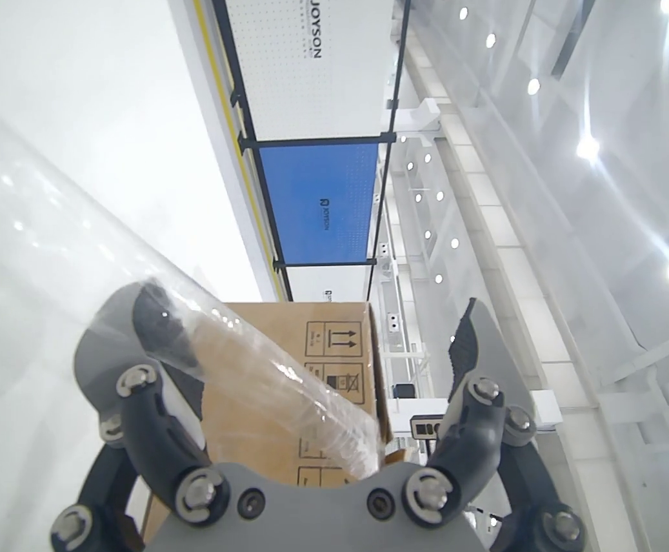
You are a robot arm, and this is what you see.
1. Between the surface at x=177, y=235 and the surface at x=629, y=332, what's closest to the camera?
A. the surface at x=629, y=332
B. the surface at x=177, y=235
B.
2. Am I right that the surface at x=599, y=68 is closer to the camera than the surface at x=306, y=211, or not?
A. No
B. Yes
A.
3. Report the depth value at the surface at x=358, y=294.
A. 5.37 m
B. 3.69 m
B.
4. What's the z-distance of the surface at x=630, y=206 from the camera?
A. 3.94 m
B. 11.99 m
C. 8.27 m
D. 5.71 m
A.
